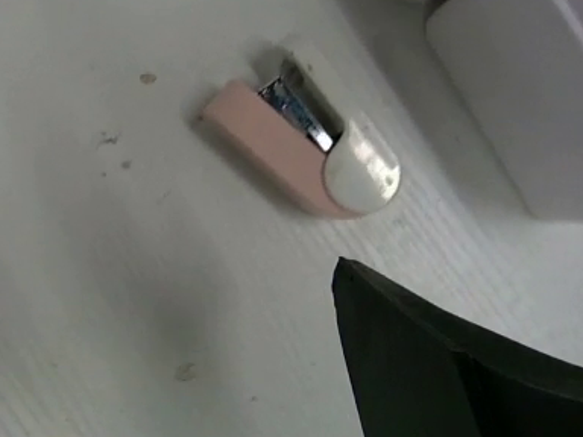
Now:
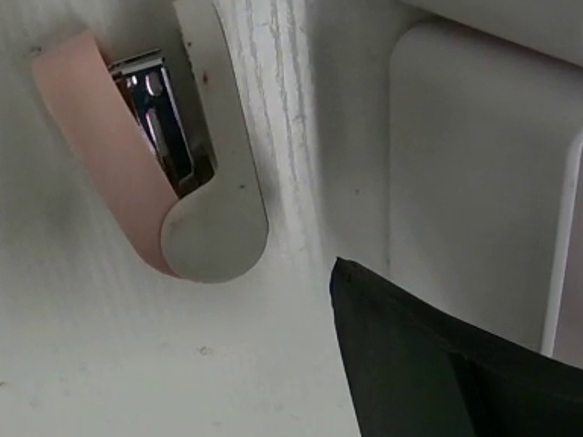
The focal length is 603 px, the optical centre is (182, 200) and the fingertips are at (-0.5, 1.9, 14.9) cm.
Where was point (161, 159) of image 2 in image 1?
[305, 134]
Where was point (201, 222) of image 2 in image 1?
[348, 162]
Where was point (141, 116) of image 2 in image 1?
[281, 111]
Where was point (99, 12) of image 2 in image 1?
[230, 75]
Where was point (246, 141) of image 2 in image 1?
[353, 95]
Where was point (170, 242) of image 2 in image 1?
[332, 184]
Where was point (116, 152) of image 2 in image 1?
[276, 136]
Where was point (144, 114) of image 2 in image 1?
[282, 109]
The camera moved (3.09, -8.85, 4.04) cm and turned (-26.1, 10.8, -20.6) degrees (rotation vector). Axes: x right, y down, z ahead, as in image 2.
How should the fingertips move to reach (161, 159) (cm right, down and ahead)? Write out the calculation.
Same point in image 1: (305, 134)
Lens distortion: small
Corrected for the turn = (305, 134) rotated by (26.1, -10.8, 20.6) degrees = (271, -133)
Shift in y = -133 - 159 = -292 px
Pixels from centre = -133 - 200 = -333 px
Depth = (focal length * move down - pixels from centre * move ahead) / shift = (603 * (-8.85) - (-333) * 4.04) / (-292) = (-5336.55 - (-1345.32)) / (-292) = -3991.23 / (-292) = 13.7 cm
Right of the camera = (x - centre x) * depth / focal length = (161 - 182) * 13.7 / 603 = -0.5 cm
Down from the camera = (y - centre y) * depth / focal length = (159 - 200) * 13.7 / 603 = -0.9 cm
From the fingertips = (right, down, depth) - fingertips = (-0.5, -0.9, 13.7) - (-0.5, 1.9, 14.9) = (0.0, -2.8, -1.2) cm
Would the fingertips close on that exact spot? no
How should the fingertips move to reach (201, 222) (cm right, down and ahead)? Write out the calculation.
Same point in image 1: (348, 162)
Lens distortion: small
Corrected for the turn = (348, 162) rotated by (26.1, -10.8, 20.6) degrees = (299, -81)
Shift in y = -81 - 222 = -303 px
Pixels from centre = -81 - 200 = -281 px
Depth = (focal length * move down - pixels from centre * move ahead) / shift = (603 * (-8.85) - (-281) * 4.04) / (-303) = (-5336.55 - (-1135.24)) / (-303) = -4201.31 / (-303) = 13.9 cm
Right of the camera = (x - centre x) * depth / focal length = (201 - 182) * 13.9 / 603 = 0.4 cm
Down from the camera = (y - centre y) * depth / focal length = (222 - 200) * 13.9 / 603 = 0.5 cm
From the fingertips = (right, down, depth) - fingertips = (0.4, 0.5, 13.9) - (-0.5, 1.9, 14.9) = (0.9, -1.4, -1.0) cm
Would the fingertips close on that exact spot? maybe
